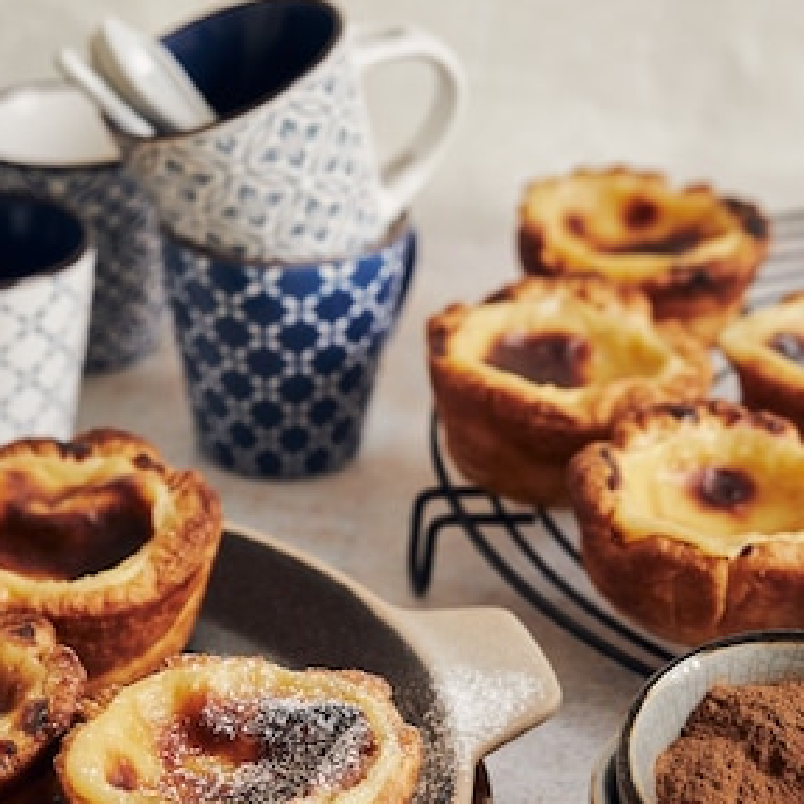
[INFO] the white ceramic mug seen at <292, 133> depth (from camera) (centimeters): 81
[INFO] range to the point at <651, 474> (centimeters): 78
[INFO] the point at <317, 382> depth estimate (centimeters): 85
